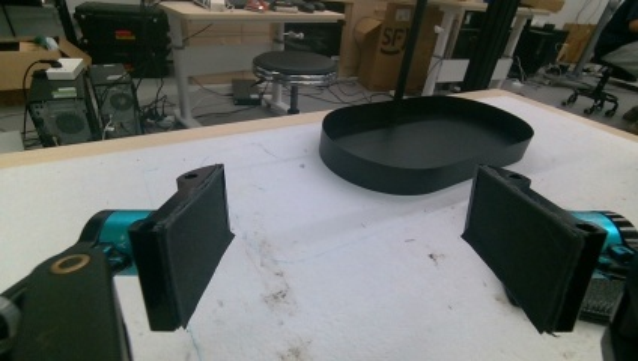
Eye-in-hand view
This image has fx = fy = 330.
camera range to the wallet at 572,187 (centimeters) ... Not found
the tray at 422,143 z distance from camera (centimeters) ... 41.8
measured depth of the surface at 232,139 (centimeters) ... 37.7
